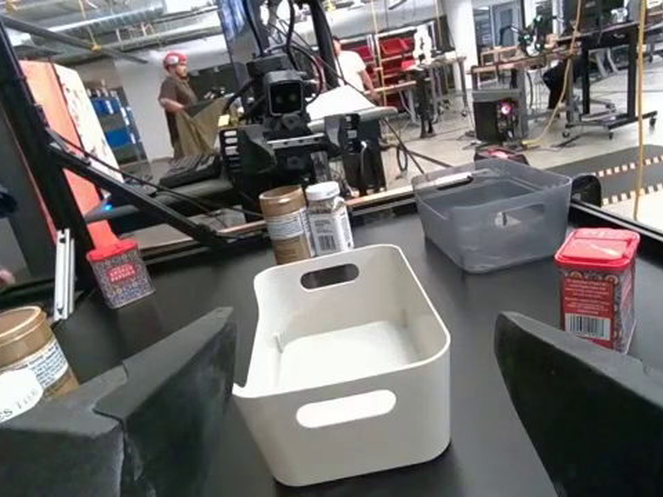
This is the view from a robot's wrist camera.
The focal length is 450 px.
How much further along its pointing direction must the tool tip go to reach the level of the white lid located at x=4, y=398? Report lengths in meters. 0.116 meters
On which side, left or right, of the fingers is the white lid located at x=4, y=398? Left
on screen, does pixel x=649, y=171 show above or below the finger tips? Above
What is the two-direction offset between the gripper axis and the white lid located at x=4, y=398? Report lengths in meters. 0.198 meters left and 0.112 meters down
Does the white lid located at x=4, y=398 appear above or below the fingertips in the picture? Below
